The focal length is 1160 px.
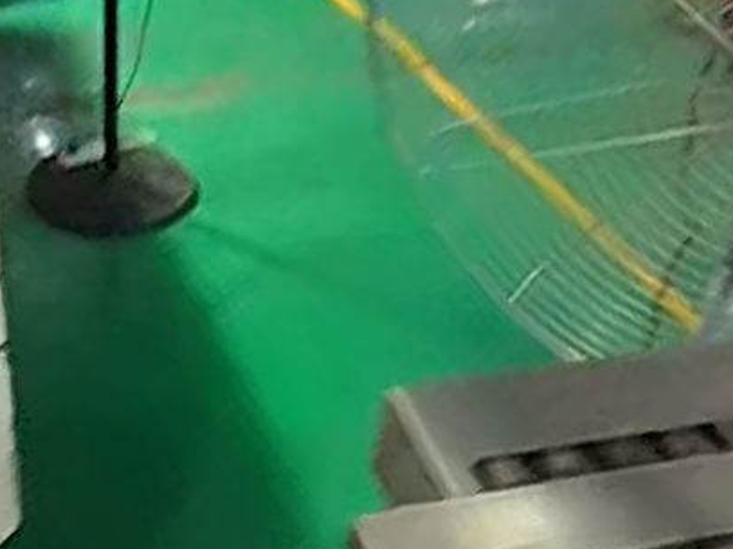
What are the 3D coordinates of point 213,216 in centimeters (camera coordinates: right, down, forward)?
(-36.7, -13.7, 276.5)

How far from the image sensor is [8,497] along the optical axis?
97.3 cm

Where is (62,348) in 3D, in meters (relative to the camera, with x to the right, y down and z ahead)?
(-0.667, 0.161, 2.484)

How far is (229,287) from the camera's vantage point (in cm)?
278.3

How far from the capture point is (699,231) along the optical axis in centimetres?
120.6

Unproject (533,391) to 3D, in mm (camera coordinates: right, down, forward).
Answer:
(109, 78, 779)

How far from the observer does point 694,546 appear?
0.625 m

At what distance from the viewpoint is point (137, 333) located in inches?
105.23

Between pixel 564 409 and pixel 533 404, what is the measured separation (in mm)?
20

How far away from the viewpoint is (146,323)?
270.1 centimetres

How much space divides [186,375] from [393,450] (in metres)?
2.034

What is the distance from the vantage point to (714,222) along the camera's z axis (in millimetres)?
1197

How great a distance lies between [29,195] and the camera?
2.627m

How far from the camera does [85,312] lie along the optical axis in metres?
2.615
